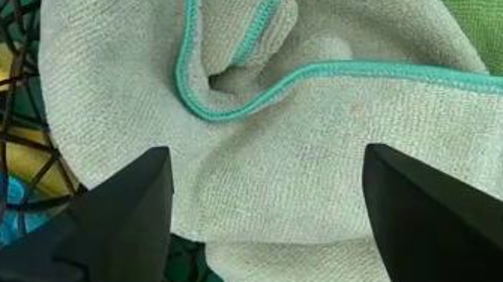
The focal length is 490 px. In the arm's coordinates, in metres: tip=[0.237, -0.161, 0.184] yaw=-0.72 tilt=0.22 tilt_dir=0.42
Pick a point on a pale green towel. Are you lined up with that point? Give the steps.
Pale green towel: pixel (251, 80)
Where the gripper would land: (223, 99)
Error right in the picture ≈ 0.013 m
Error up in the picture ≈ 0.008 m
Picture right, in the arm's axes = (cos(yaw), sin(yaw)) = (cos(-0.72), sin(-0.72)) = (0.752, -0.659)
Picture up, in the arm's axes = (-sin(yaw), cos(yaw)) = (0.659, 0.752)
Move = error right * picture right + error up * picture up = 0.013 * (0.752, -0.659) + 0.008 * (0.659, 0.752) = (0.015, -0.003) m
New position = tip + move = (0.237, -0.161) + (0.015, -0.003) = (0.252, -0.164) m
Distance to move = sqrt(0.015^2 + (-0.003)^2) = 0.015 m
Lined up (within 0.02 m)? 0.015 < 0.02, so yes
